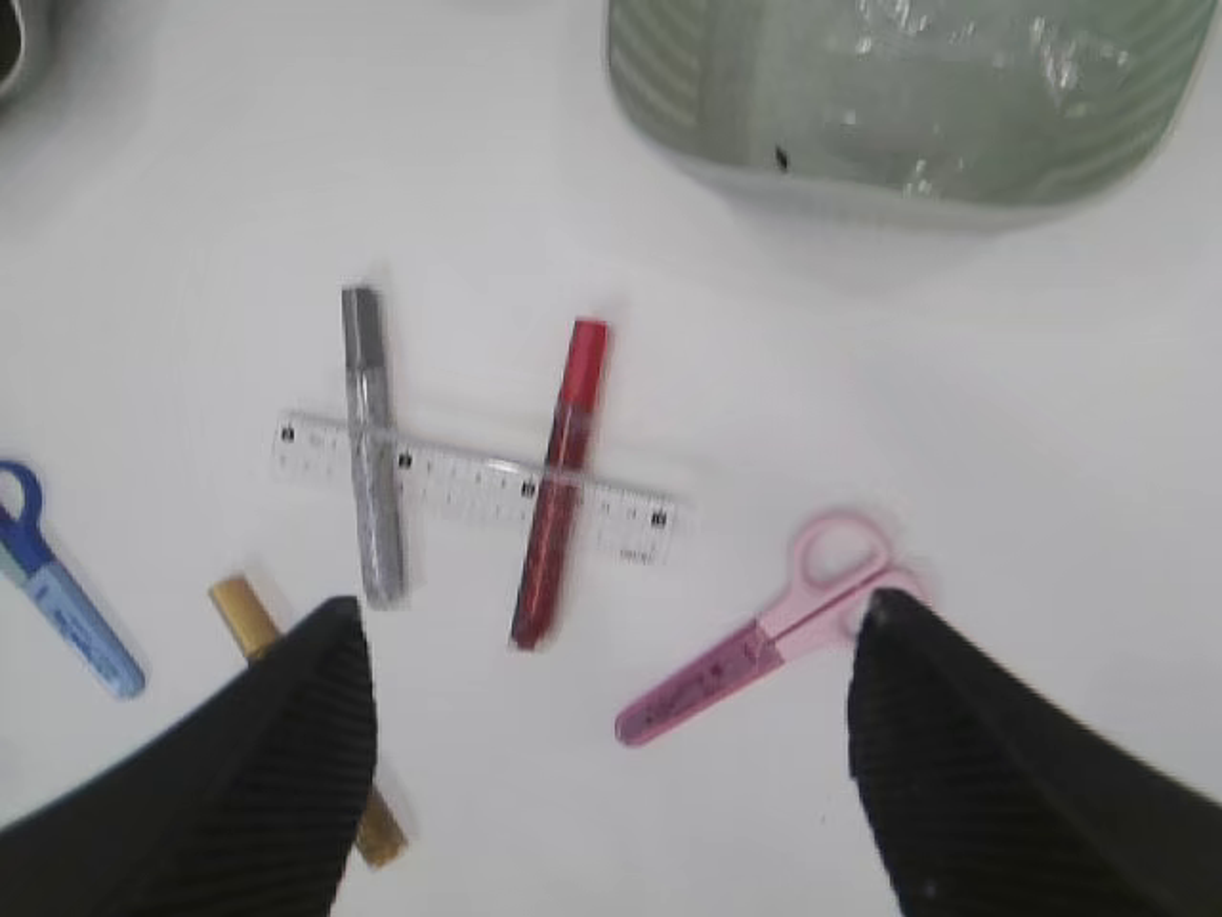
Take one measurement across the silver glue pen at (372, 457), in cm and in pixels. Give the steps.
Real span: about 12.4 cm
Endpoints: (357, 286), (385, 606)
Span in pixels = sqrt((385 - 357)^2 + (606 - 286)^2) = 321 px
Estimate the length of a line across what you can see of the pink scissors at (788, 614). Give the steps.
Real span: about 12.1 cm
Endpoints: (619, 736), (887, 543)
Span in pixels = sqrt((887 - 619)^2 + (736 - 543)^2) = 330 px
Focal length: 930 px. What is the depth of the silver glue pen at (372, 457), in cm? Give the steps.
Depth = focal length * real span / span in pixels = 930 * 12.4 / 321 = 35.9 cm
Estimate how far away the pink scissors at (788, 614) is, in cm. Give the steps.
Depth = focal length * real span / span in pixels = 930 * 12.1 / 330 = 34.1 cm
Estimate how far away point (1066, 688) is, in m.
0.32
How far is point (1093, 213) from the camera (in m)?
0.32
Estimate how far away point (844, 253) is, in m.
0.33
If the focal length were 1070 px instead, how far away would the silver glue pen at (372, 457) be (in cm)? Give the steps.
Depth = focal length * real span / span in pixels = 1070 * 12.4 / 321 = 41.3 cm
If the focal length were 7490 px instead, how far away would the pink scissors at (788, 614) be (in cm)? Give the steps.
Depth = focal length * real span / span in pixels = 7490 * 12.1 / 330 = 274.6 cm
